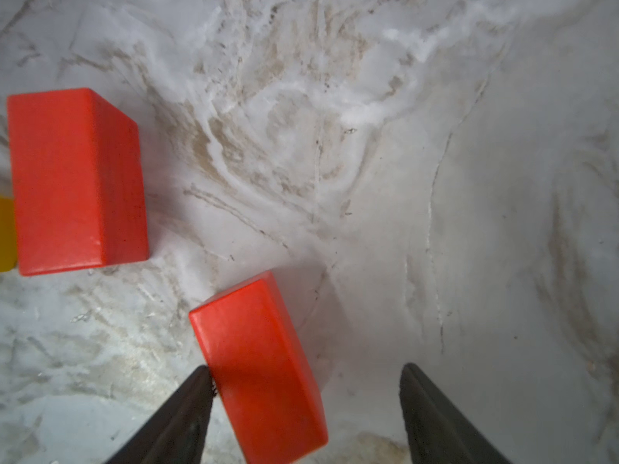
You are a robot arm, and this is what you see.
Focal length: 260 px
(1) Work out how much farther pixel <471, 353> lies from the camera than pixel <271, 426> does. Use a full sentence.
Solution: How much farther pixel <471, 353> is than pixel <271, 426> from the camera: 1.3 inches.
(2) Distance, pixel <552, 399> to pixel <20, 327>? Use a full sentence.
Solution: The real-world distance between pixel <552, 399> and pixel <20, 327> is approximately 9.9 inches.
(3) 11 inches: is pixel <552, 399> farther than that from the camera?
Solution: no
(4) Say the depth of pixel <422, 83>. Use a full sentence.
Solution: Pixel <422, 83> appears at a camera distance of 5.1 inches.
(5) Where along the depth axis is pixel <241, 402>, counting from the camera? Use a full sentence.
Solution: The distance from the camera to pixel <241, 402> is 3.6 inches.
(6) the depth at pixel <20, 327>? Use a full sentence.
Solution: Along the camera's viewing axis, pixel <20, 327> is 4.5 inches out.
